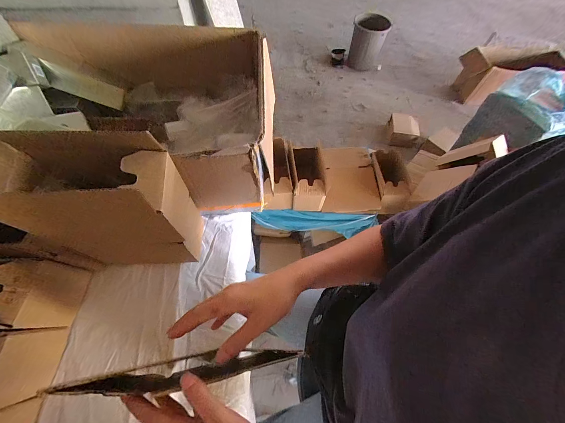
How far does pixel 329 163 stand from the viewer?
2.879ft

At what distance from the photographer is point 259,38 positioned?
0.50 m

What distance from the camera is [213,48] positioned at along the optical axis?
53.0cm

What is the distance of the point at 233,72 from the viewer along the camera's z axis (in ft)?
1.90

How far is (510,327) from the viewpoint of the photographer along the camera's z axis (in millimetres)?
156

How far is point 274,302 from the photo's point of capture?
10.85 inches

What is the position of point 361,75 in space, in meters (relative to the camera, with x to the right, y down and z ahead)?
(0.578, -0.998, 1.771)

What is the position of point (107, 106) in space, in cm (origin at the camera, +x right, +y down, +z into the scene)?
(-40.1, -24.1, 55.4)

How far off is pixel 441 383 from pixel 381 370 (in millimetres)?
70

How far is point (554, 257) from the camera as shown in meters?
0.15

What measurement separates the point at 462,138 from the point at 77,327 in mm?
1429

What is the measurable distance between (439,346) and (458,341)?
0.02 metres

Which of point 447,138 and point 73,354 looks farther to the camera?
point 447,138

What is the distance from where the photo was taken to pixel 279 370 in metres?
0.90

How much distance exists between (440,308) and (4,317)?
531mm

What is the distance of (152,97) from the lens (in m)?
0.59

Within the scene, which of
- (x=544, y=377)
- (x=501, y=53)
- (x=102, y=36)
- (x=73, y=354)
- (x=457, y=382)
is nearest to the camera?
(x=544, y=377)

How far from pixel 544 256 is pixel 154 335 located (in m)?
0.51

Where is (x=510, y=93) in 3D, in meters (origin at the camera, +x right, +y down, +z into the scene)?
(0.888, -0.462, 0.946)

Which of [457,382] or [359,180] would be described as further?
[359,180]

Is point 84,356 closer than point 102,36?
Yes

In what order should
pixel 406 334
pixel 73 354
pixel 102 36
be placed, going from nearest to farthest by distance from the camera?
pixel 406 334
pixel 73 354
pixel 102 36

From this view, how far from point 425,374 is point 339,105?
5.492ft
